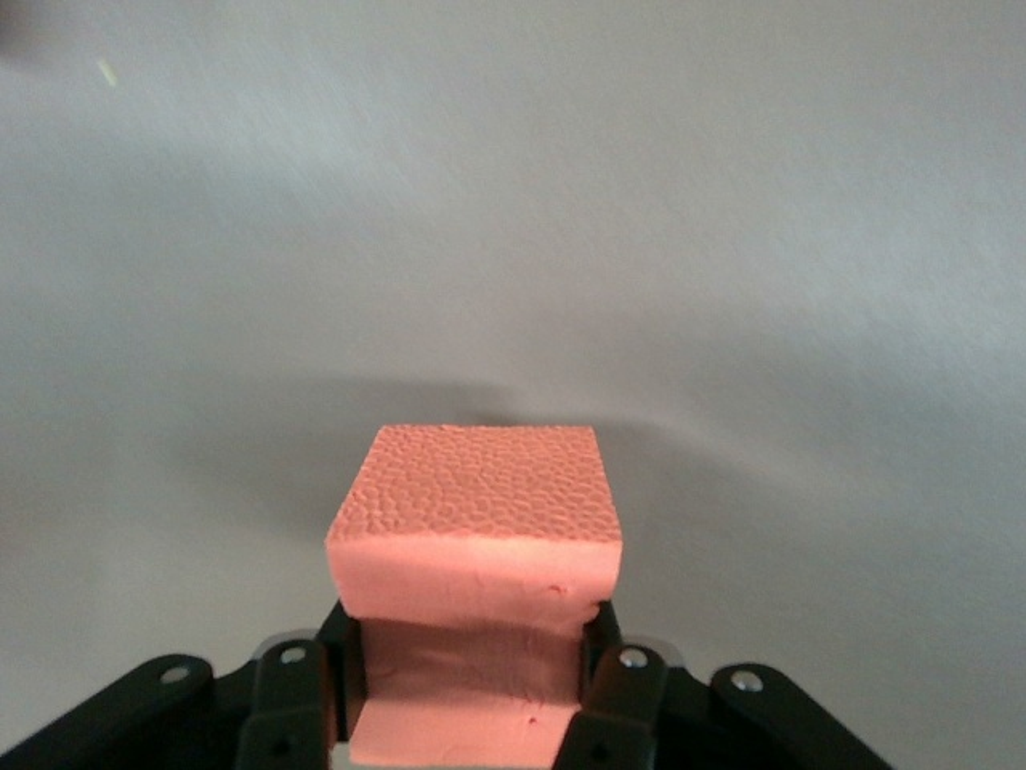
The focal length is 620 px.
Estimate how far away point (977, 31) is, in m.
0.189
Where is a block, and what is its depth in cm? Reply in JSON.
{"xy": [475, 546], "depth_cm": 12.1}
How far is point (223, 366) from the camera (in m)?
0.232
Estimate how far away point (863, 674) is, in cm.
24.1
